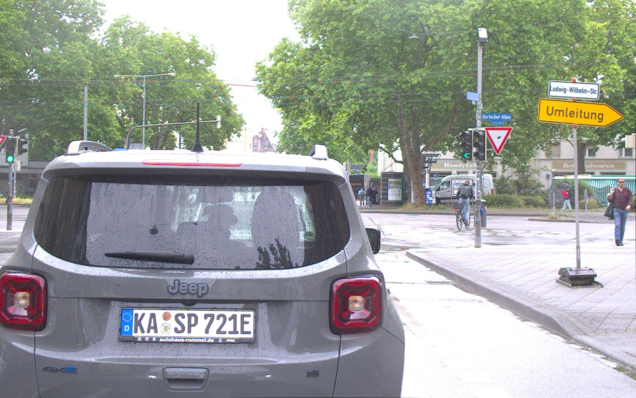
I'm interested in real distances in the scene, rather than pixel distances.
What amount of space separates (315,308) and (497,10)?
219 ft

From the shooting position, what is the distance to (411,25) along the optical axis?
232 ft

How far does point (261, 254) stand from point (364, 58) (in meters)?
68.6

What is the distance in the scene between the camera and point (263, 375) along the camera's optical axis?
4.31m

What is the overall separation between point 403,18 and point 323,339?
68.6 metres

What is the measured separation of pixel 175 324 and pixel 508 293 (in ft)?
39.5

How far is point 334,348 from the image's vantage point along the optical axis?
4.39 metres

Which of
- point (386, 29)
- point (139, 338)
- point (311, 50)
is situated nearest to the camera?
point (139, 338)

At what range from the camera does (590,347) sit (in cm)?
1144

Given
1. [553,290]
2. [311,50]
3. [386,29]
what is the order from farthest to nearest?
[311,50] > [386,29] > [553,290]

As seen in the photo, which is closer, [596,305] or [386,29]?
[596,305]

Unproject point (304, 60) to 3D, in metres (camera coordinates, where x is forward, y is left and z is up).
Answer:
(76.21, 0.78, 8.95)

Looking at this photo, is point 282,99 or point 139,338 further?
point 282,99

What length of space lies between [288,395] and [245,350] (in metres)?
0.24

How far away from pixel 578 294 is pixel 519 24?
5629 cm

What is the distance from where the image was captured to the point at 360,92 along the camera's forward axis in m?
70.9

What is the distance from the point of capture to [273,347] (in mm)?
4394

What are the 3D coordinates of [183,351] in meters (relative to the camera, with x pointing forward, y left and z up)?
(4.31, 0.50, -0.59)

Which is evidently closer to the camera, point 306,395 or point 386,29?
point 306,395

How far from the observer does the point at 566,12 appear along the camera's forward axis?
7153 centimetres

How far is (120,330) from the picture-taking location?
4240 millimetres

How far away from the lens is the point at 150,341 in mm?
4361

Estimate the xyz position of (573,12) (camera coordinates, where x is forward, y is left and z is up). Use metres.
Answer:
(73.25, -16.65, 11.72)
